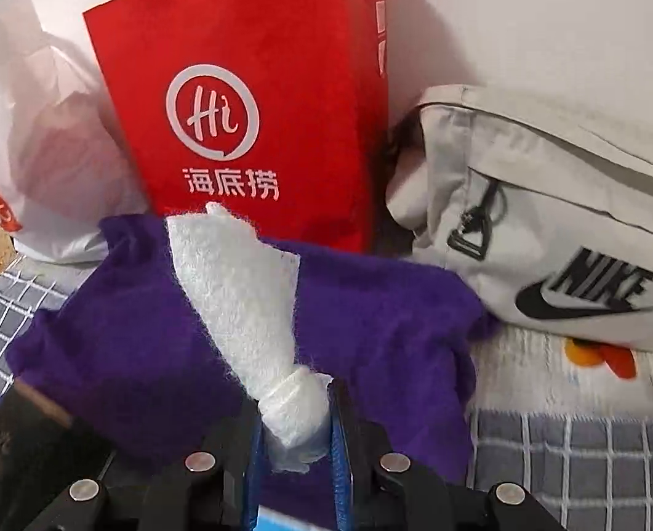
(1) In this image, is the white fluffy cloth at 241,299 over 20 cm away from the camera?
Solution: No.
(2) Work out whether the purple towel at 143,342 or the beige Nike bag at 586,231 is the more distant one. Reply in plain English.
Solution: My answer is the purple towel.
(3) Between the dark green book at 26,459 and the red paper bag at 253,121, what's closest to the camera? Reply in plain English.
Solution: The dark green book is closest.
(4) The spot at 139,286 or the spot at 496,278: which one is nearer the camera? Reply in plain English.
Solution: Pretty sure it's the spot at 496,278.
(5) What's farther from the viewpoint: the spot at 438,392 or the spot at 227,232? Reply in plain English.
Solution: The spot at 438,392 sits farther back.
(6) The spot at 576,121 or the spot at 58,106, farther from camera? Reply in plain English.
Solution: The farther one is the spot at 58,106.
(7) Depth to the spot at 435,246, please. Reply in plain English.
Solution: Its depth is about 29.6 cm.
